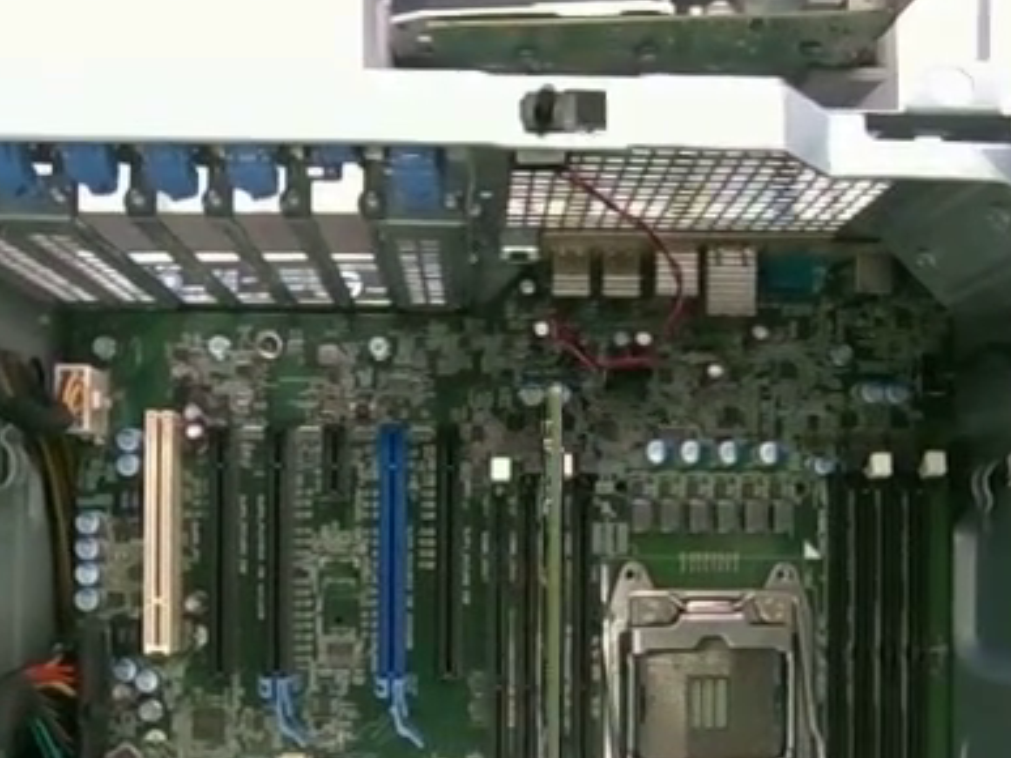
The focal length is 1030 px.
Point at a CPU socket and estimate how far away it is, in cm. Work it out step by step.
Location: (714, 733)
Edge pixels: (607, 703), (813, 703)
Span in pixels = 813 - 607 = 206 px
Physical span ~ 7.6 cm
Distance = focal length * physical span / span in pixels = 1030 * 7.6 / 206 = 38.0 cm
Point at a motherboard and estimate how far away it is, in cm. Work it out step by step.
Location: (529, 584)
Edge pixels: (113, 673), (946, 638)
Span in pixels = sqrt((946 - 113)**2 + (673 - 638)**2) = 834 px
Physical span ~ 30.4 cm
Distance = focal length * physical span / span in pixels = 1030 * 30.4 / 834 = 37.5 cm
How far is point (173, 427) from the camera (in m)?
0.362
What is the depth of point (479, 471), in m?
0.376
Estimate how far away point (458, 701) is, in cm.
37.6
